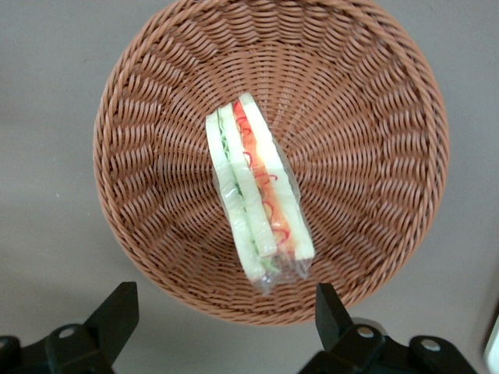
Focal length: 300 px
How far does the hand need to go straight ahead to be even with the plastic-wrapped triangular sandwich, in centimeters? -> 5.3 cm.
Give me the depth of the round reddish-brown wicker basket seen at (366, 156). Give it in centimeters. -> 28.4 cm.
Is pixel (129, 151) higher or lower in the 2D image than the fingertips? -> Higher.
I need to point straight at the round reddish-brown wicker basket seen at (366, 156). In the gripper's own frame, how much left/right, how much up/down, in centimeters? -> 12.1 cm to the right / 6.4 cm up.
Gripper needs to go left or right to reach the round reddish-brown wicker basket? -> Right.
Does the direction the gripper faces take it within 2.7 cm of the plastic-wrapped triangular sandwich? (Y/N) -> N.
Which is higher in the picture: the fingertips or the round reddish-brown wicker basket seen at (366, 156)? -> The round reddish-brown wicker basket seen at (366, 156).
